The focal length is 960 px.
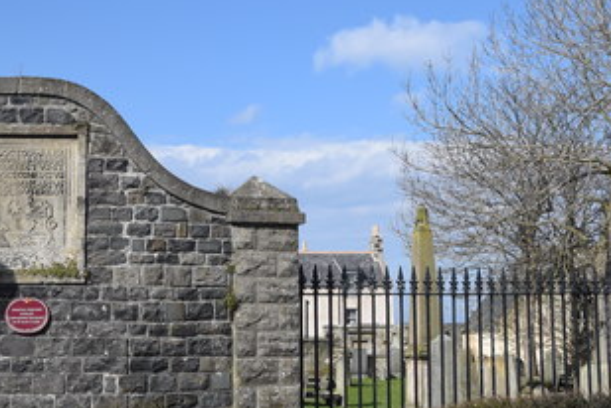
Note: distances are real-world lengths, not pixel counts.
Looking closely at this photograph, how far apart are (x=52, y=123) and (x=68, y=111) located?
190 millimetres

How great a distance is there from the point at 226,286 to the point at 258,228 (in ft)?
2.11

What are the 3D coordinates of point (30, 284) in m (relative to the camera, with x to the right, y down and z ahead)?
(-2.59, 0.76, 9.10)

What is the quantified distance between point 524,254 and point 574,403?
9370 millimetres

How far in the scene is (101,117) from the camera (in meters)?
9.38

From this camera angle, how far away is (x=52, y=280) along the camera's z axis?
29.9 feet

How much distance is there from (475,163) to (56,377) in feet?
38.5

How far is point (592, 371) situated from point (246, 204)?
5.79 metres

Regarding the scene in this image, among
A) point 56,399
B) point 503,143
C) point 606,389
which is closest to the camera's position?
point 56,399

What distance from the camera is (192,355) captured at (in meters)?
9.29

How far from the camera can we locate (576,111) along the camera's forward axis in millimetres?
16724

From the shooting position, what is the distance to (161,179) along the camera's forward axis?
941 centimetres

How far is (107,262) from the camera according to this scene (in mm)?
9236

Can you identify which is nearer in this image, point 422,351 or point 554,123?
point 422,351

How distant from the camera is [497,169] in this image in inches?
727

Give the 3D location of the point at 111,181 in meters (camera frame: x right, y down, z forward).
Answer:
(-1.88, -0.22, 9.34)

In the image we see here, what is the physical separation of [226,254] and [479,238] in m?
10.8

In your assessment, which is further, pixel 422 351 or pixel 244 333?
pixel 422 351

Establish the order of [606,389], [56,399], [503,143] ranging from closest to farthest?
[56,399] → [606,389] → [503,143]

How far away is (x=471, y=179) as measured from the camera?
62.2 ft

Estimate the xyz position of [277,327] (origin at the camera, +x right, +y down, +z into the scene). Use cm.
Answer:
(-27, 120, 938)

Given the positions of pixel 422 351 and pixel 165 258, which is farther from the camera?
pixel 422 351

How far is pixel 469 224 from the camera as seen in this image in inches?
757
